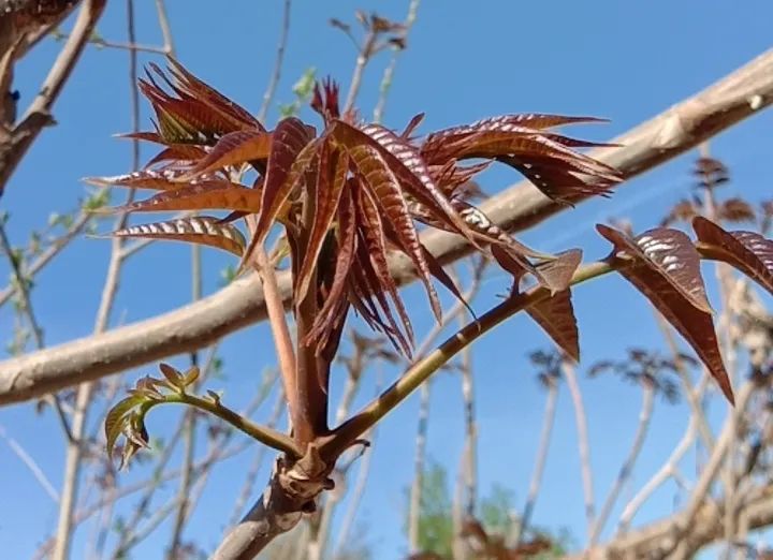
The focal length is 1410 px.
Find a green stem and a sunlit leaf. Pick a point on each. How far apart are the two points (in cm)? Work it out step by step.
Green stem: at (447, 355), depth: about 42.7 cm
Sunlit leaf: at (673, 290), depth: about 43.9 cm
Gap across the image: about 7.4 cm
Depth gap = 43.9 - 42.7 = 1.2 cm
Total distance = sqrt(gap across the image^2 + depth gap^2) = sqrt(7.4^2 + 1.2^2) = 7.5 cm
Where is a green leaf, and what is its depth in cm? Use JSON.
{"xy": [119, 420], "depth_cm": 43.1}
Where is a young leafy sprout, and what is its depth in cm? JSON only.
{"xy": [348, 192], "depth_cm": 41.2}
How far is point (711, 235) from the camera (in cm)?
45.0
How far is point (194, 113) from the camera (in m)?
0.449
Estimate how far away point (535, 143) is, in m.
0.434
